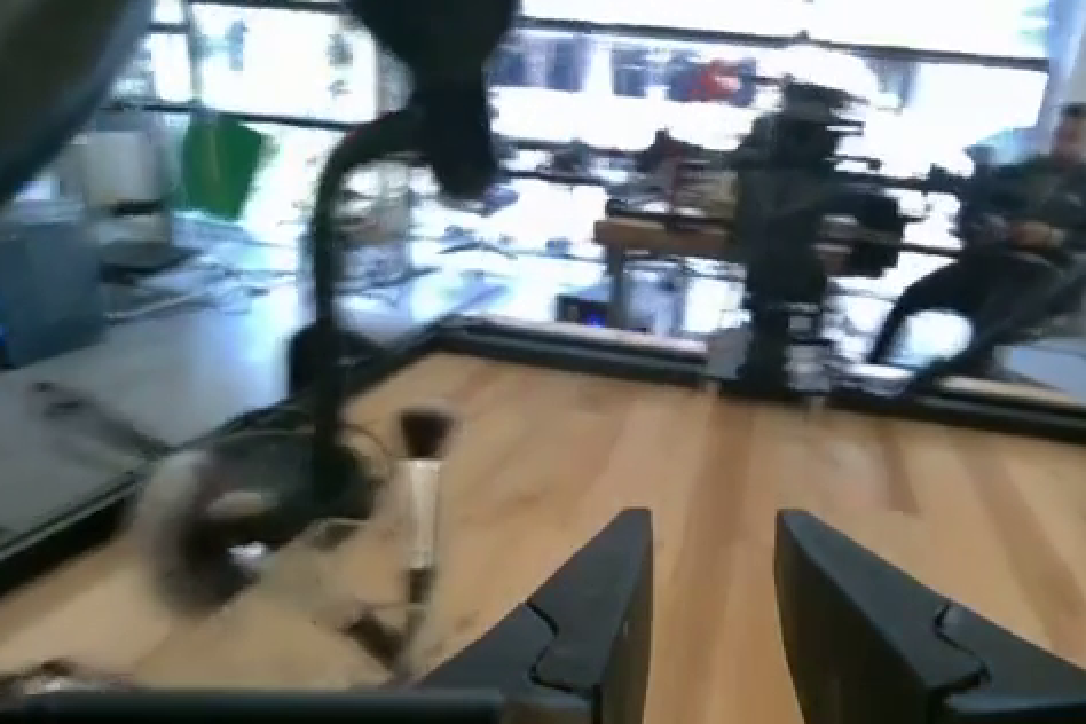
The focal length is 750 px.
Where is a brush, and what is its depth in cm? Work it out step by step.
Location: (425, 422)
Edge pixels: (427, 408), (427, 610)
Span in the image = 610 - 408 = 202 px
True span: about 8.5 cm
Depth = focal length * true span / span in the image = 750 * 8.5 / 202 = 31.6 cm
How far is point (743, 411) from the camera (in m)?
0.728
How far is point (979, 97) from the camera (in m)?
3.351
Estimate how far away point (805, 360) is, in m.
0.771
